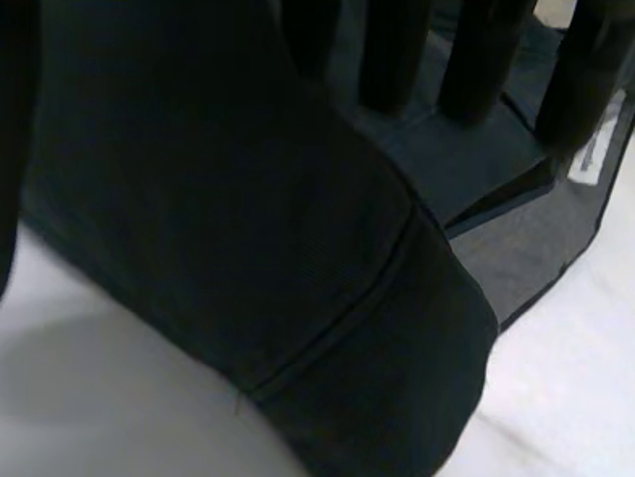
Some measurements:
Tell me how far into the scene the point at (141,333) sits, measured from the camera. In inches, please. 6 in
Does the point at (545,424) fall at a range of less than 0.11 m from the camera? no
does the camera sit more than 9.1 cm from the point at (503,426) yes
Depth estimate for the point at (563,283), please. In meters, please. 0.31 m
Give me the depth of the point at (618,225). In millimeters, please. 419 mm
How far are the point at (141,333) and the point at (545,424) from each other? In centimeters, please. 15 cm
